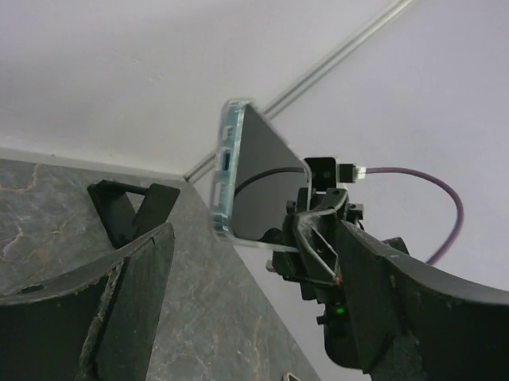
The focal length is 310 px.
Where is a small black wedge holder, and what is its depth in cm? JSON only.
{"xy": [124, 224], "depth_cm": 46.9}
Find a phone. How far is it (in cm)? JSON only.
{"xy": [258, 174], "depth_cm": 17.8}
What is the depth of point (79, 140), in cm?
49.1
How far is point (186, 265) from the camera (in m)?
0.56
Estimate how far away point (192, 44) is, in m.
0.46
